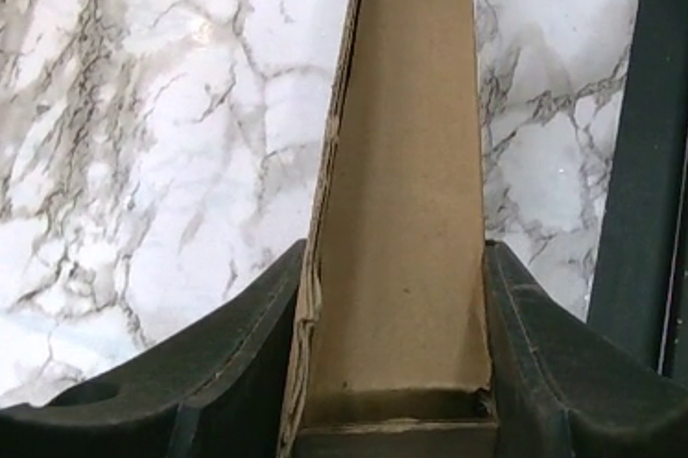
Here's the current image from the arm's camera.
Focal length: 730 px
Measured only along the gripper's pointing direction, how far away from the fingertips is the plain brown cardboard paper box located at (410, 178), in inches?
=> About 0.4 inches, forward only.
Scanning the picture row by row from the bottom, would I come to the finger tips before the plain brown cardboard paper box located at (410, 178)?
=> Yes.
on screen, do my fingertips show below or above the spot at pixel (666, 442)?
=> In the photo, the fingertips are above the spot at pixel (666, 442).
